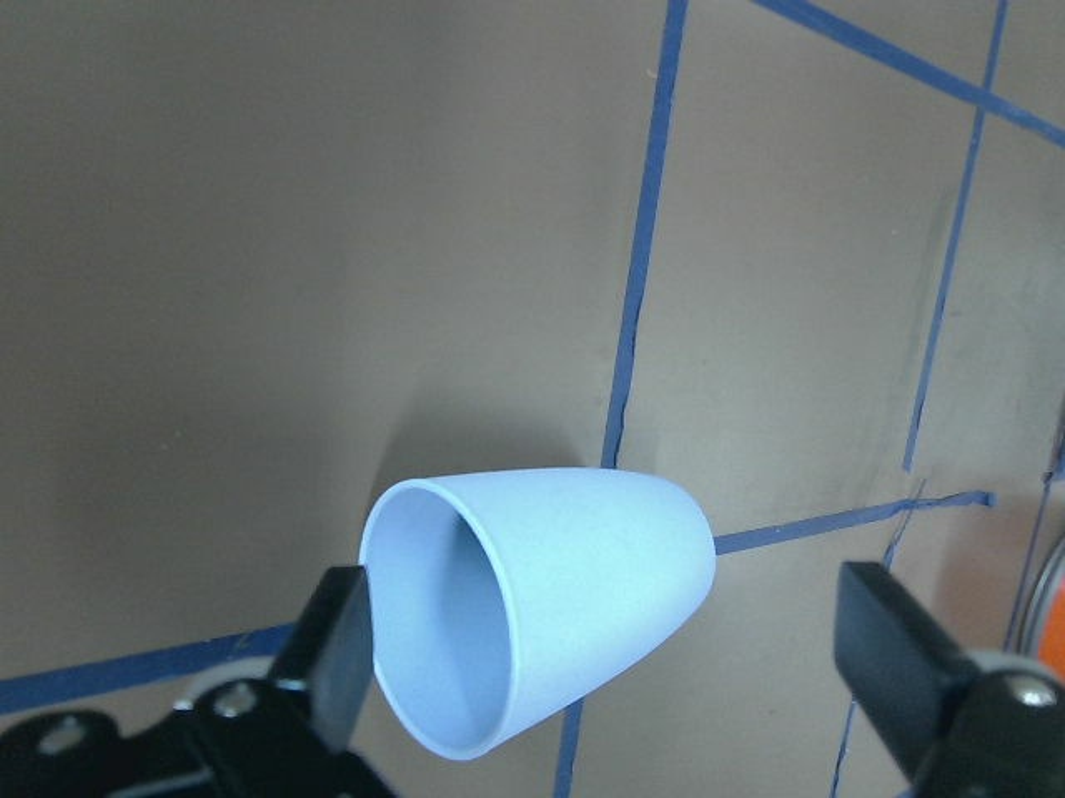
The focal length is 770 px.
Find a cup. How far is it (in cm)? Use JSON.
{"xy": [523, 586], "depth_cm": 19.1}
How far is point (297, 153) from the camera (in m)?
0.205
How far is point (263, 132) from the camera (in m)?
0.199
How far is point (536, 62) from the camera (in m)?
0.246
